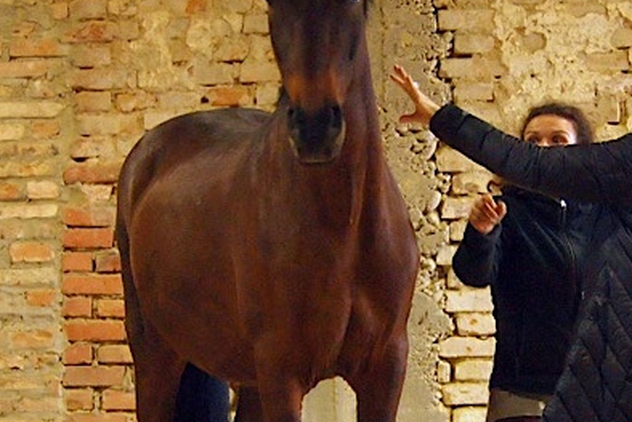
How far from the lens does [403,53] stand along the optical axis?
590 cm

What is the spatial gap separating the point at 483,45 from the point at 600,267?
9.32ft

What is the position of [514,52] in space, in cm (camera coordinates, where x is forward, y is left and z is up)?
(584, -86, 69)

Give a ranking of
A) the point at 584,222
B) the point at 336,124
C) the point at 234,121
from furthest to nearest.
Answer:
1. the point at 234,121
2. the point at 584,222
3. the point at 336,124

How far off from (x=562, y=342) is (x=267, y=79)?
264cm

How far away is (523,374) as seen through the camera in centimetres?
368

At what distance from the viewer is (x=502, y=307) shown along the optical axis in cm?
378

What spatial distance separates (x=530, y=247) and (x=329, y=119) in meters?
0.84

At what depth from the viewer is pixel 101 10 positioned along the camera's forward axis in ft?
20.0

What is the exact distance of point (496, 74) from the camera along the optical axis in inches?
230

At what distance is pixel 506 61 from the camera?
5841 mm

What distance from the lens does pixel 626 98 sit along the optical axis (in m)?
5.76

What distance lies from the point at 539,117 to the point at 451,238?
2.03m

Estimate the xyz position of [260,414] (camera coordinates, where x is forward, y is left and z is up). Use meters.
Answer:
(4.27, 0.18, -0.65)

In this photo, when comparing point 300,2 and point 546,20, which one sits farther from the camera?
point 546,20

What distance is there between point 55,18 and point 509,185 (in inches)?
115

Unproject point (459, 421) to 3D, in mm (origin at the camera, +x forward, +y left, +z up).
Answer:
(5714, -615, -903)

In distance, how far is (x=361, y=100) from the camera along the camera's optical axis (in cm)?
354

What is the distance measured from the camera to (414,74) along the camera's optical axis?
590cm

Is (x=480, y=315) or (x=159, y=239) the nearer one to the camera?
(x=159, y=239)

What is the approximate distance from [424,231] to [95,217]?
1442 millimetres

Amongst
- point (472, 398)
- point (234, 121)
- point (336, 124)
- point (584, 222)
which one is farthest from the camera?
point (472, 398)
